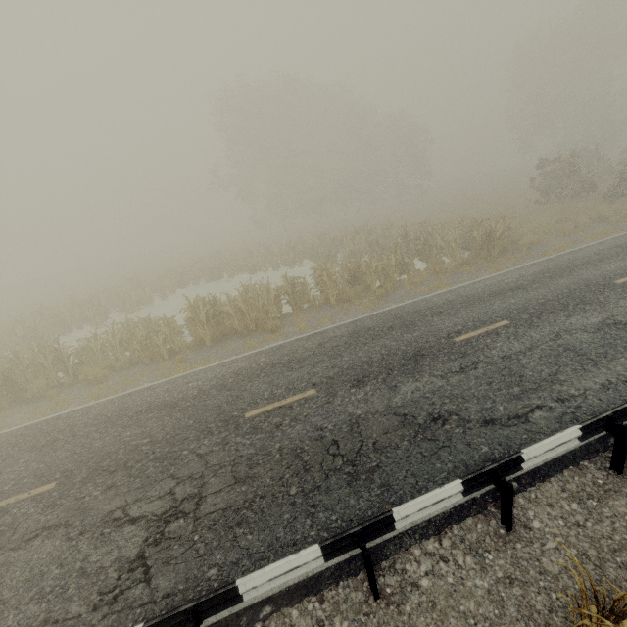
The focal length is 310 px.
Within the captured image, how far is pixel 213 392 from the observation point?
28.7ft

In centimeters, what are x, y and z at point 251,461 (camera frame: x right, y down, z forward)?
(-121, 288, 608)

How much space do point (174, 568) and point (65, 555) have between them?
2.07 metres

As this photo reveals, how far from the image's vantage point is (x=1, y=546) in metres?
5.48

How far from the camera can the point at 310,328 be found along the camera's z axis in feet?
39.6

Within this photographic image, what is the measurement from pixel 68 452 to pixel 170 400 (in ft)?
8.09

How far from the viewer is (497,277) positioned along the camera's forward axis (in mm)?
12383

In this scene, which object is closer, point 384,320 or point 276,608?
point 276,608

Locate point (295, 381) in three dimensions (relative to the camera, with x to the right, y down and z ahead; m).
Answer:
(-0.48, 1.81, 8.34)

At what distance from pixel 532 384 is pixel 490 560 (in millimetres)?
3734

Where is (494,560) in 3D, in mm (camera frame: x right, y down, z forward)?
(2322, 3178, 4027)

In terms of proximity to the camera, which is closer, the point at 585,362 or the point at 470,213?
the point at 585,362

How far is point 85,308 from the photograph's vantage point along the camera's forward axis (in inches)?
774

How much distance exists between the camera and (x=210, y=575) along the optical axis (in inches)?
173

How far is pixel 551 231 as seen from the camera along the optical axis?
16734 millimetres

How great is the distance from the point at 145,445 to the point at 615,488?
28.4ft

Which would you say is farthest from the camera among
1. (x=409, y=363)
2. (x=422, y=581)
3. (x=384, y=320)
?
(x=384, y=320)

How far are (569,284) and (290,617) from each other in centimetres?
1176

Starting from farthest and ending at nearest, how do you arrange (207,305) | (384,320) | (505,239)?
(505,239), (207,305), (384,320)

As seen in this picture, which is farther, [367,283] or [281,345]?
[367,283]

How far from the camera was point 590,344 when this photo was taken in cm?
726

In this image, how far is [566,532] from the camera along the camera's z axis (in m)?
4.15

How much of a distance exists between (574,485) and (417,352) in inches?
165
